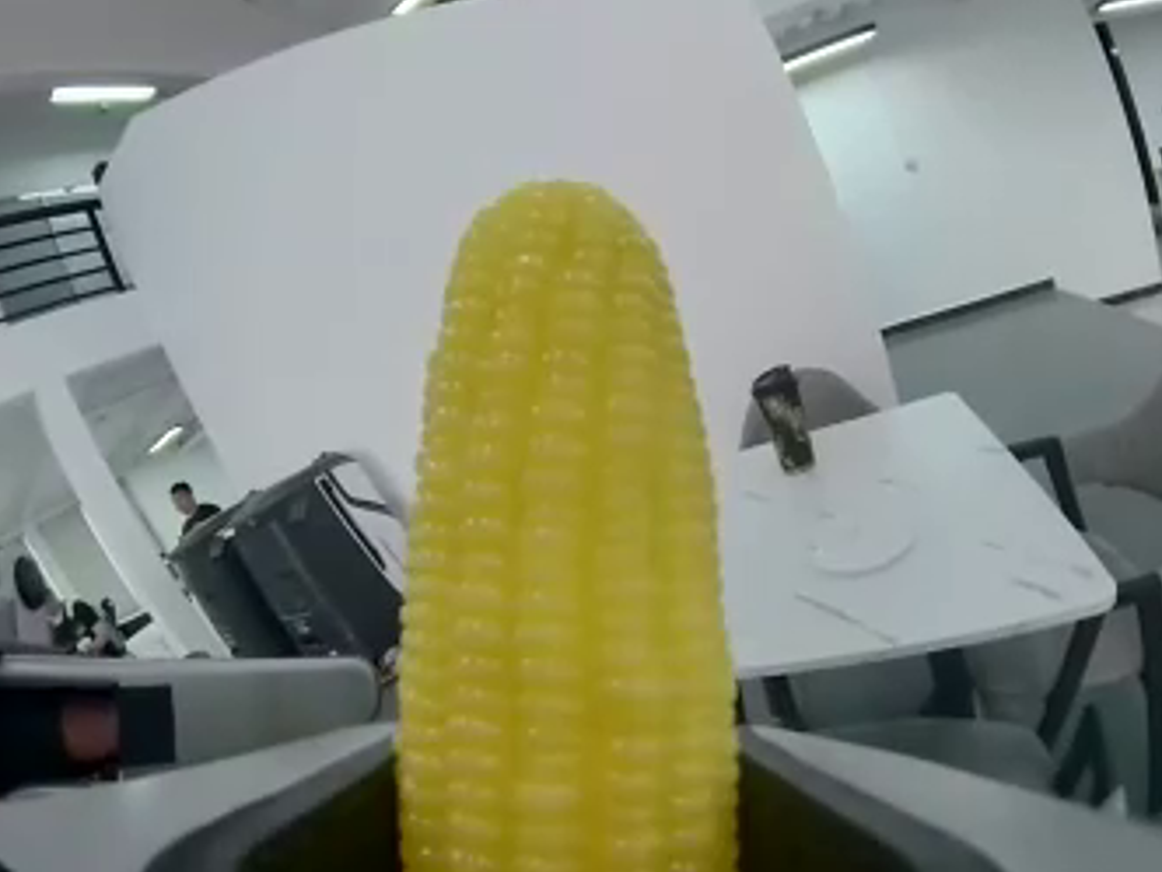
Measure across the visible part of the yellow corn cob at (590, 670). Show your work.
True size ≈ 5.8 cm
Edges: (400, 670), (733, 670)
Apparent size = 733 − 400 = 333 px
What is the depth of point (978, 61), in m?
2.651
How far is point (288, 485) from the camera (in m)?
2.336
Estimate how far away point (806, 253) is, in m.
1.611
